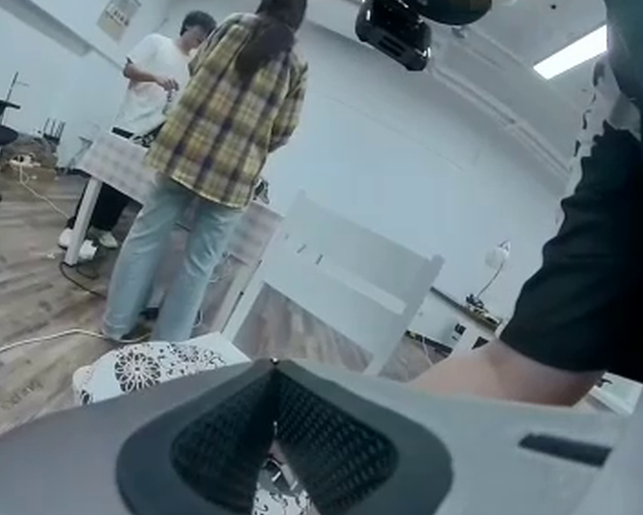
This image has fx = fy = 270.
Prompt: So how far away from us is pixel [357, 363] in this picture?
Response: Estimated at 77.1 in.

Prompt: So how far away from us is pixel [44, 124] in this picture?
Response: Estimated at 66.6 in.

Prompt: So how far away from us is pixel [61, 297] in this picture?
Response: Estimated at 34.7 in.

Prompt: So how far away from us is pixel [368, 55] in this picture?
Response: Estimated at 106.8 in.

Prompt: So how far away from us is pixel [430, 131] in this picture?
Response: Estimated at 116.9 in.

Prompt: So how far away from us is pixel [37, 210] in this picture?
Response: Estimated at 50.2 in.

